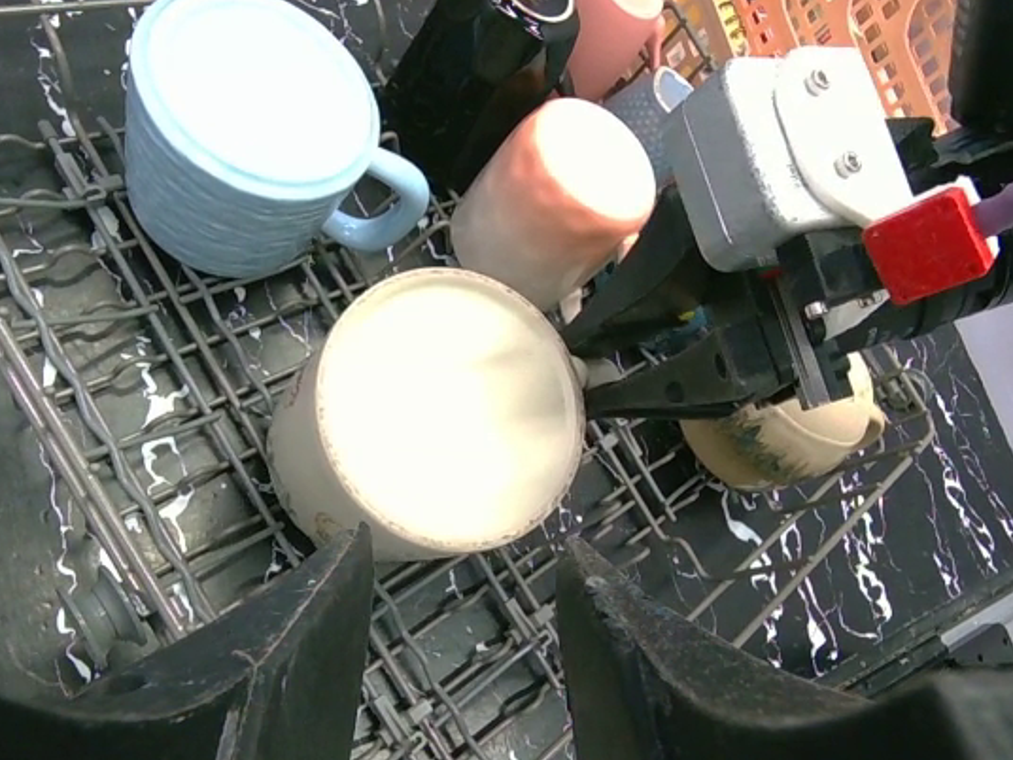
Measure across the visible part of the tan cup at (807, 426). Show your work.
True span ≈ 10.1 cm
Edge pixels: (704, 466), (873, 401)
Span in pixels = sqrt((873 - 704)^2 + (466 - 401)^2) = 181 px
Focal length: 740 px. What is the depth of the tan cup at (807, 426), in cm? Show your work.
Distance from the camera = focal length * true span / span in pixels = 740 * 10.1 / 181 = 41.3 cm
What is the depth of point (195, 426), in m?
0.340
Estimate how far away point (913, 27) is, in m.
0.651
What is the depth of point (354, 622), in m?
0.127
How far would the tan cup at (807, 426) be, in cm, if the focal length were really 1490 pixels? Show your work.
Distance from the camera = focal length * true span / span in pixels = 1490 * 10.1 / 181 = 83.1 cm
